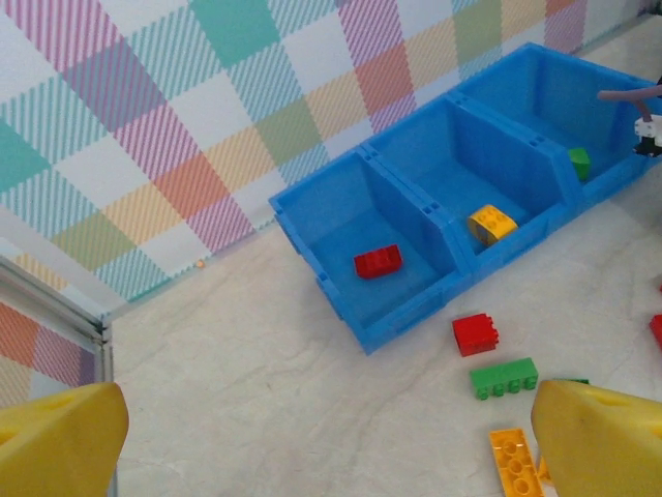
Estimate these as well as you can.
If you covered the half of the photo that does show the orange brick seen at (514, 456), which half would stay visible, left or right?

Left

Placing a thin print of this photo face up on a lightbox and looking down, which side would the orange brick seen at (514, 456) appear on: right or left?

Right

